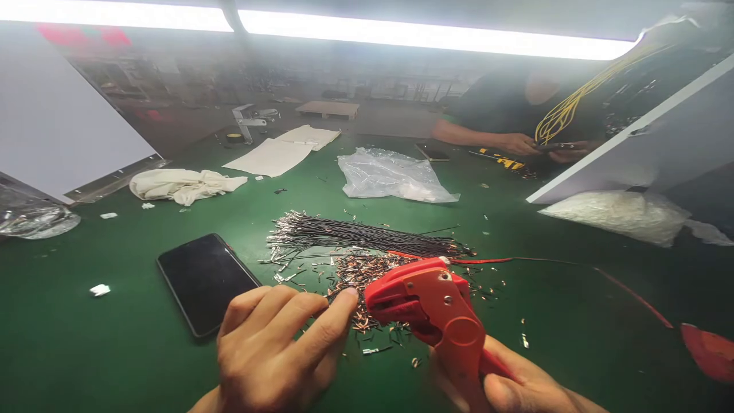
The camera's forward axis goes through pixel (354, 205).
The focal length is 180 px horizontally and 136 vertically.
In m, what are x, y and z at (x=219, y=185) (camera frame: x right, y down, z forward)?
(-0.286, -0.055, 0.385)

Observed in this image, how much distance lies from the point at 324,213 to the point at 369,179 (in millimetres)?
159

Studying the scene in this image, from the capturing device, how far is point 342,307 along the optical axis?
120 mm

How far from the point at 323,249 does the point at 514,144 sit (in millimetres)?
716

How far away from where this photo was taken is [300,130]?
0.711 m

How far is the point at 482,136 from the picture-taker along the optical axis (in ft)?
2.032

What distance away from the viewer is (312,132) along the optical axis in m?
0.716

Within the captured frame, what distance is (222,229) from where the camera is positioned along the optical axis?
1.038 feet

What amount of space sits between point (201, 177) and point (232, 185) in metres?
0.057

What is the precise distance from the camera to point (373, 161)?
0.428 meters

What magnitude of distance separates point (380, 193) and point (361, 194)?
45 millimetres

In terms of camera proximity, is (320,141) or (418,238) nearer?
(418,238)

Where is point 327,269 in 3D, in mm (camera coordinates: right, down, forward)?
(-40, 129, 273)

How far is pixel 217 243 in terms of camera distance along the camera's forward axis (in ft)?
0.931

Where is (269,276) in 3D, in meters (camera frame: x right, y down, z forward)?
(-0.122, 0.137, 0.261)

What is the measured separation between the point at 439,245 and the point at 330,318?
0.842 feet

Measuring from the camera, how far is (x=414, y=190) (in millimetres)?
399

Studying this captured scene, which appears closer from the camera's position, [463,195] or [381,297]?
[381,297]

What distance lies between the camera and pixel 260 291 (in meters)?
0.131

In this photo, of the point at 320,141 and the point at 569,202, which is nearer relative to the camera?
the point at 569,202

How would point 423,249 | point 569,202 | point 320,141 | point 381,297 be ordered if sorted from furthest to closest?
point 320,141, point 569,202, point 423,249, point 381,297

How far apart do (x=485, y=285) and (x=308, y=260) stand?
0.880 ft

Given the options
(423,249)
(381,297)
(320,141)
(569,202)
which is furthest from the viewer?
(320,141)
